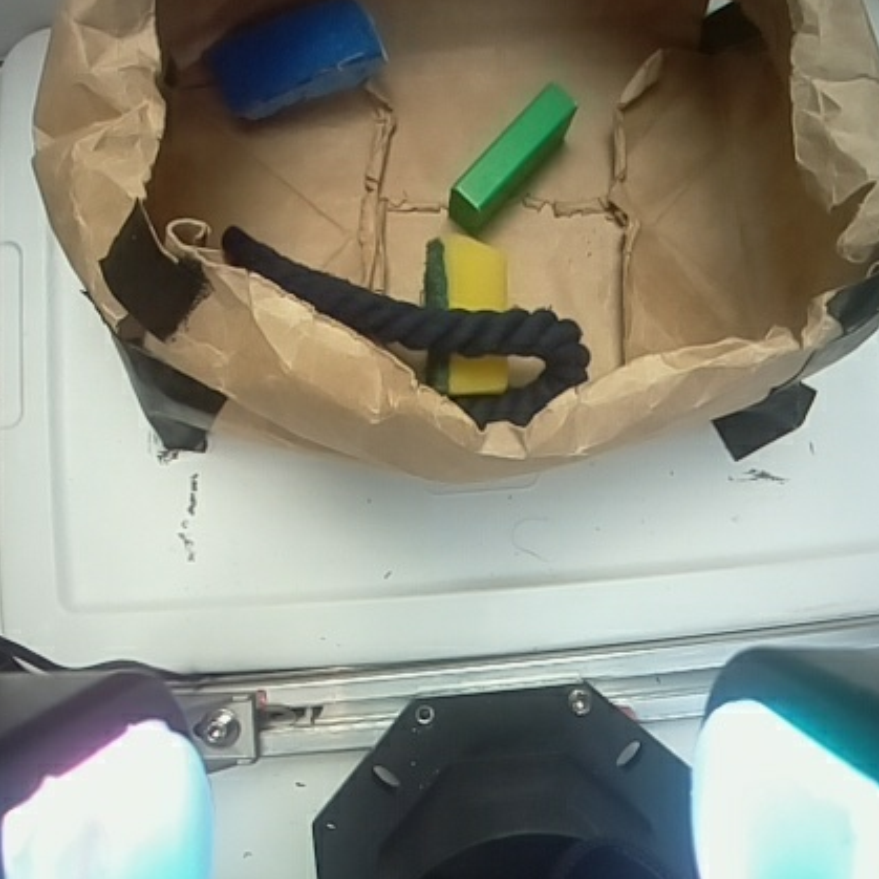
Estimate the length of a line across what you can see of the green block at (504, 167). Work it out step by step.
True size ≈ 6.5 cm
Edge pixels: (455, 220), (570, 97)
Size in pixels = √((570 − 455)² + (220 − 97)²) = 168 px
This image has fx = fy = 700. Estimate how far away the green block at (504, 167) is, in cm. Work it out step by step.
Distance from the camera = focal length × true size ÷ size in pixels = 700 × 6.5 ÷ 168 = 27.1 cm
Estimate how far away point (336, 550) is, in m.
0.28
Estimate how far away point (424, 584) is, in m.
0.28
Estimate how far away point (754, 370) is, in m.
0.17
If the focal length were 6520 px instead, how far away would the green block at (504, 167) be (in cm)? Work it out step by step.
Distance from the camera = focal length × true size ÷ size in pixels = 6520 × 6.5 ÷ 168 = 252.3 cm
